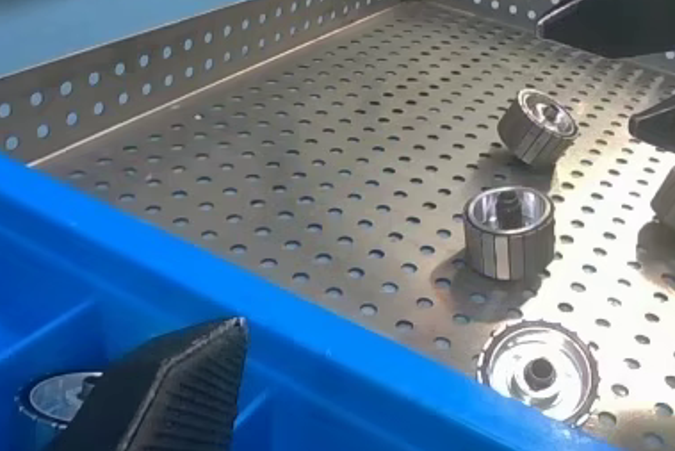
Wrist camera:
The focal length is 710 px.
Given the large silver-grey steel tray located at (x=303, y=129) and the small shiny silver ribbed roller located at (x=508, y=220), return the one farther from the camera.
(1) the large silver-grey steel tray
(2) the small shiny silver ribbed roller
1
